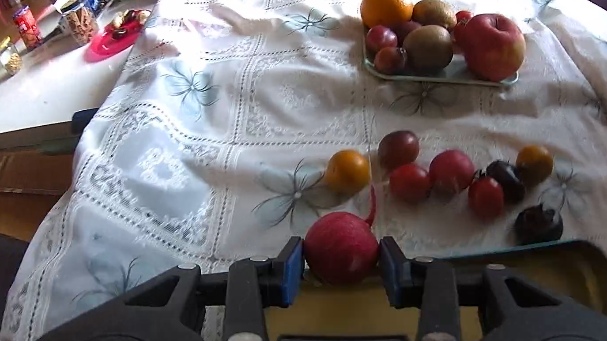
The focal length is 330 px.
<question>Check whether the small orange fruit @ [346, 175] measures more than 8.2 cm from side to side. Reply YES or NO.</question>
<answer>NO</answer>
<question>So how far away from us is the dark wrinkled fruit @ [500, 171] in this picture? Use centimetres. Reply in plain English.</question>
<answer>Somewhere near 26.7 cm.</answer>
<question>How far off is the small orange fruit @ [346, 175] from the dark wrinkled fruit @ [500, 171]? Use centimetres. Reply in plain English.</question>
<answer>Estimated: 13.6 cm.</answer>
